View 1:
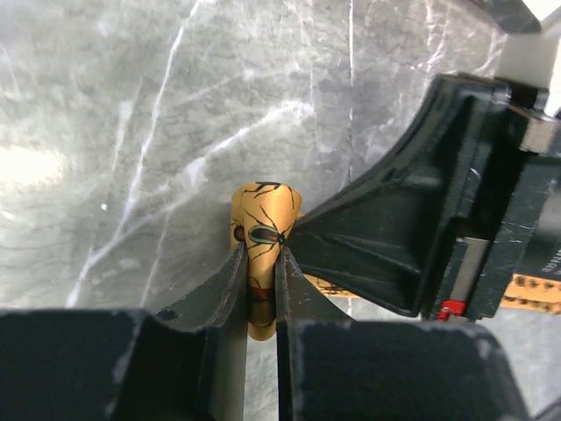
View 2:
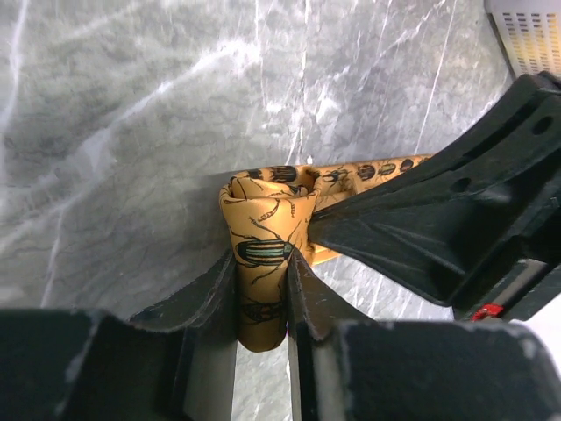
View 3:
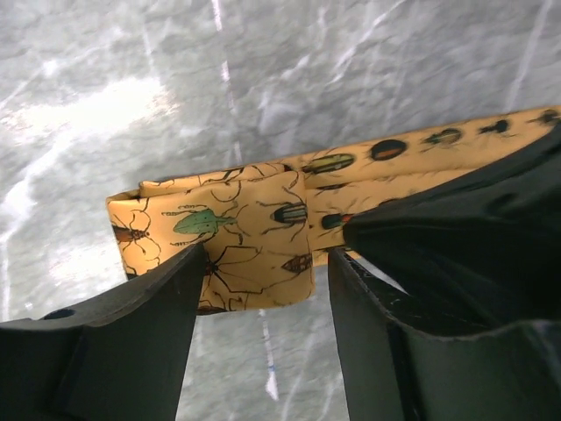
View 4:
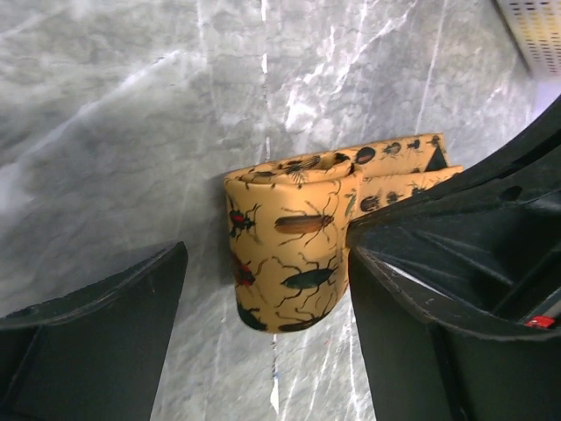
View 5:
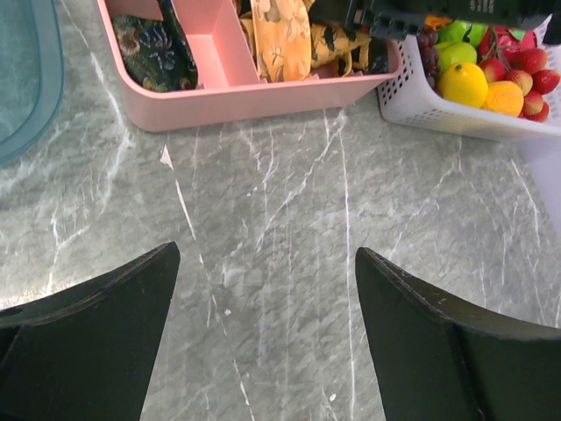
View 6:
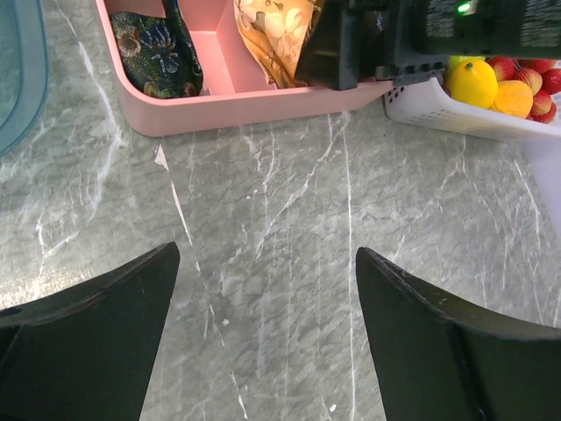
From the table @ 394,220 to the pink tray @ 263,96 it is 24.1cm.
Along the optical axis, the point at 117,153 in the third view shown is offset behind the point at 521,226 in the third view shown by 9.6cm.
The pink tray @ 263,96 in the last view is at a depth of 27.5cm.
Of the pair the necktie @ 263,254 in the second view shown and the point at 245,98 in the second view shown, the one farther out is the point at 245,98 in the second view shown.
